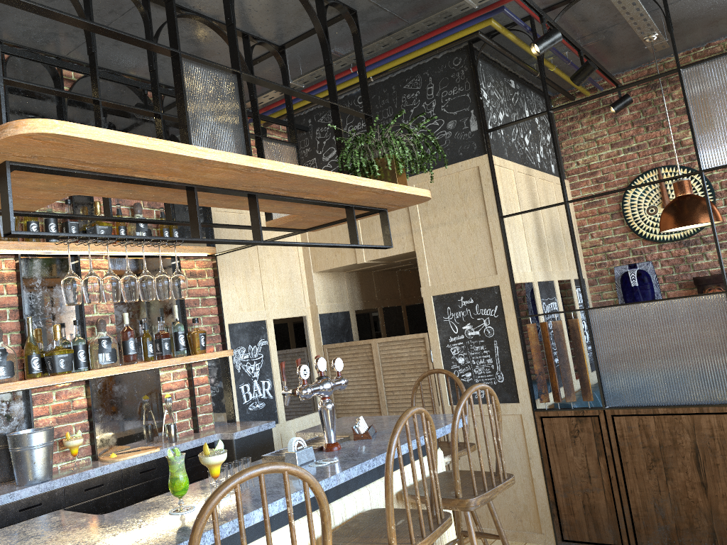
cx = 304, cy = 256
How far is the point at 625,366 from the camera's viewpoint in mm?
3661

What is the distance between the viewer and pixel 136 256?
154 inches

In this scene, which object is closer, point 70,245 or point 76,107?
point 70,245

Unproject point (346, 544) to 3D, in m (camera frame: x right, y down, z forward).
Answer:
(0.15, 1.02, 2.21)

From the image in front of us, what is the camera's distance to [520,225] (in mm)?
4436

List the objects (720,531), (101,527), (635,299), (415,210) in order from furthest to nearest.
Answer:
1. (635,299)
2. (415,210)
3. (720,531)
4. (101,527)

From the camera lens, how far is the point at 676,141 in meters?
5.04

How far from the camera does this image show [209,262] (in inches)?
172

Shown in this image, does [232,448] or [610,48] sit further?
[610,48]

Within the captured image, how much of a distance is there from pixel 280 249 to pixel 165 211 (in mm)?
1993

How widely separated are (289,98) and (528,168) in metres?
2.01

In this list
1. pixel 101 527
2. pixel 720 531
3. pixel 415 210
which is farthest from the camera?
pixel 415 210

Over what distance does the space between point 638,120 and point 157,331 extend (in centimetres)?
423

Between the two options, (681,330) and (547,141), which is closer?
(681,330)

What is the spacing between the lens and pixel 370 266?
17.3ft

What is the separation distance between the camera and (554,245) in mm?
4949

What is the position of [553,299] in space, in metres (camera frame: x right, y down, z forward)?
(1.87, 0.33, 4.69)

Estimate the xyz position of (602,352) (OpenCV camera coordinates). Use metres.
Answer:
(1.79, 0.57, 3.74)

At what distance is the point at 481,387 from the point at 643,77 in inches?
150

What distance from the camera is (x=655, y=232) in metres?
5.09

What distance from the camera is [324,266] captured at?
5044 mm

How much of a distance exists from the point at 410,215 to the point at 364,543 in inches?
108

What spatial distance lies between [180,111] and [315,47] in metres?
1.85
